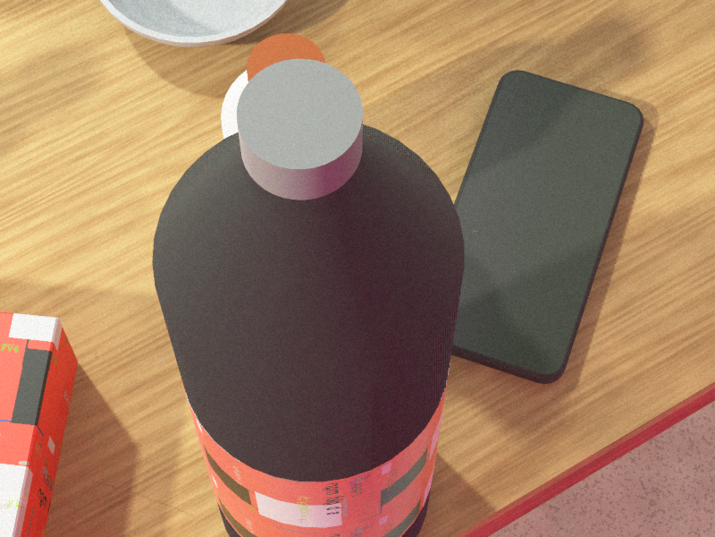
(1) Which is farther out, the bottle at [312, 311] or the phone at [538, 220]?
Solution: phone
(2) is pixel [583, 48] further away than 50 centimeters from cam
Solution: Yes
(3) How far is pixel [114, 173] from me, looking through this camera, in cm? Just the number.
Solution: 72.1
(4) Seen from the camera, which is farther off, pixel [224, 333] or pixel [190, 45]?
Solution: pixel [190, 45]
(5) Find the depth of pixel [597, 253]. Use cm. Just the number.
Solution: 69.5
